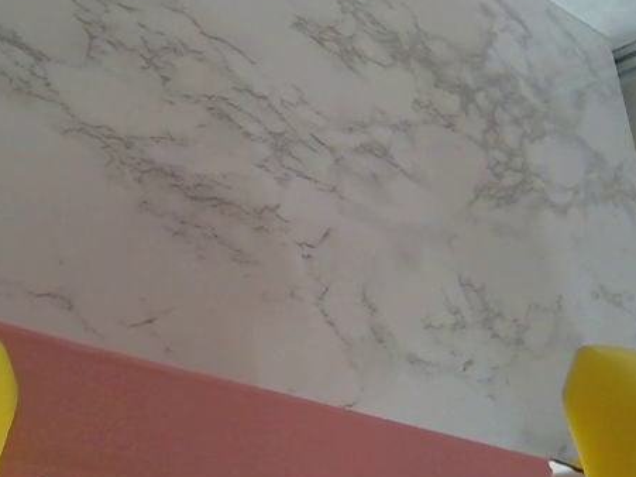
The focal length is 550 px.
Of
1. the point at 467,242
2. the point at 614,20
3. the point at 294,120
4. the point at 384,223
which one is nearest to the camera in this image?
the point at 294,120

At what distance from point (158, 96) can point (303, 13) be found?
136mm

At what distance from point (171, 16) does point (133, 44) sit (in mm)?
32

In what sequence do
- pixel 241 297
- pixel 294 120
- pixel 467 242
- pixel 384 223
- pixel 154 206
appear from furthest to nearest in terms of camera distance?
pixel 467 242, pixel 384 223, pixel 294 120, pixel 241 297, pixel 154 206

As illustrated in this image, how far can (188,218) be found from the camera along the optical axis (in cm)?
27.5

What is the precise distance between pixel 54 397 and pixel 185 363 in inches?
6.25

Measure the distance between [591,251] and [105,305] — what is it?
49.2 cm

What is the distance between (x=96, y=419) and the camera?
0.350 ft

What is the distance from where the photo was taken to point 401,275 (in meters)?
0.372

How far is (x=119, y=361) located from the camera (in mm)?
112

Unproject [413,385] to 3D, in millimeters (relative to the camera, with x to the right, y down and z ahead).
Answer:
(60, 92, 359)

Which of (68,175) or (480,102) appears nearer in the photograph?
(68,175)

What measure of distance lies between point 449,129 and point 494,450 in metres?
0.321

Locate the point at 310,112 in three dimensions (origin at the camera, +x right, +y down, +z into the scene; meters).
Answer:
(-0.005, -0.081, 0.348)

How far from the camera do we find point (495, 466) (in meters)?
0.165

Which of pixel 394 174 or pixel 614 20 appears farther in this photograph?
pixel 614 20

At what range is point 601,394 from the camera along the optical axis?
0.294ft

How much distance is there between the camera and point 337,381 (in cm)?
31.9

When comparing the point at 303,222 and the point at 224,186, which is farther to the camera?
the point at 303,222

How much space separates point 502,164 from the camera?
489 mm

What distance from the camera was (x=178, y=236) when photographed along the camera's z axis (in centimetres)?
27.0

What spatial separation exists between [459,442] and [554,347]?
362mm

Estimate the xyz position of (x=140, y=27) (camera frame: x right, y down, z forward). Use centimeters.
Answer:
(-9.3, -11.1, 27.7)
